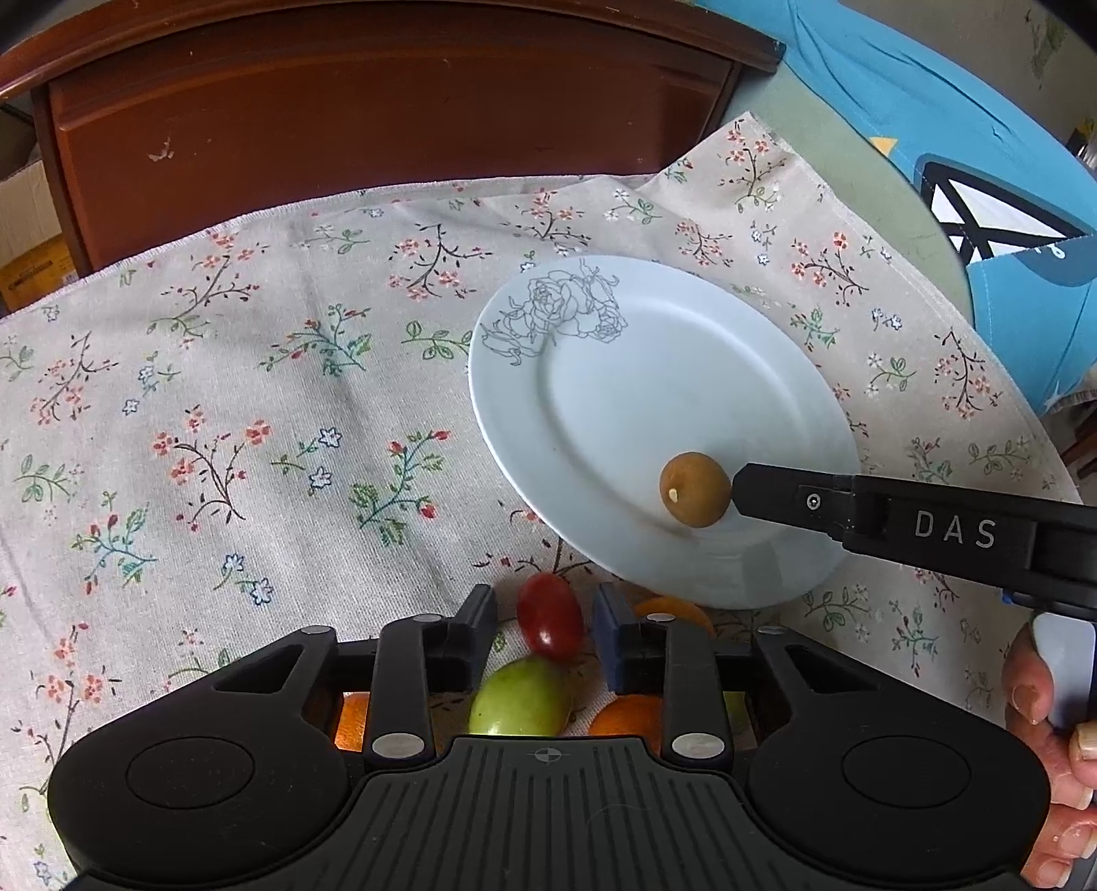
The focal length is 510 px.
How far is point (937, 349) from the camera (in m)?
0.243
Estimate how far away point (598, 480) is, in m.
0.199
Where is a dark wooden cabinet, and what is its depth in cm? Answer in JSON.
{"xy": [384, 110], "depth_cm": 21.7}
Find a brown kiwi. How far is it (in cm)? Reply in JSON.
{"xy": [694, 489], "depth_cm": 18.9}
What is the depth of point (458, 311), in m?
0.237
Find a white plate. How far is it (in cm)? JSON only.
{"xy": [638, 384], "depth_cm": 23.7}
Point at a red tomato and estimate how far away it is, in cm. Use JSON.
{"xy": [549, 615], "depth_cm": 14.9}
